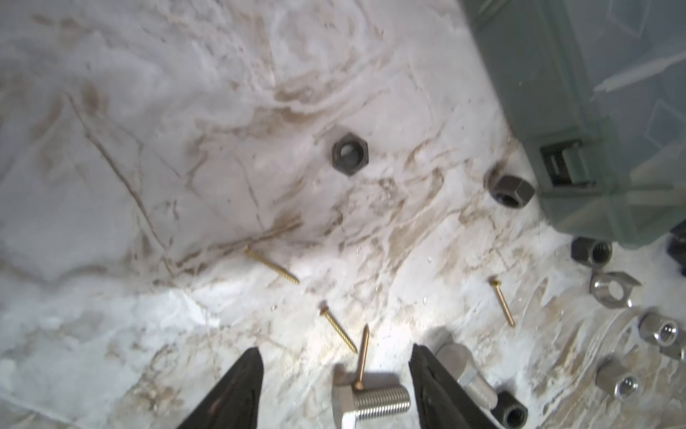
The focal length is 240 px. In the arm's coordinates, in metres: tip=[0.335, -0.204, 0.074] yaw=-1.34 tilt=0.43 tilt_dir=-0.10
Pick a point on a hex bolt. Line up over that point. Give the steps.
Hex bolt: at (371, 399)
Spot straight below the gripper: (321, 301)
Error right in the picture ≈ 0.031 m
Error up in the picture ≈ -0.058 m
Picture right, in the arm's axes = (cos(yaw), sin(yaw)) = (cos(-1.34), sin(-1.34)) = (0.229, -0.973)
Picture up, in the arm's axes = (-sin(yaw), cos(yaw)) = (0.973, 0.229)
Move = error right × picture right + error up × picture up = 0.031 × (0.229, -0.973) + (-0.058) × (0.973, 0.229) = (-0.049, -0.043) m
New position = tip + move = (0.335, -0.204) + (-0.049, -0.043) = (0.286, -0.247) m
Distance to move = √((-0.049)² + (-0.043)²) = 0.065 m
Already lined up (within 0.02 m)? 0.065 ≥ 0.02, so no
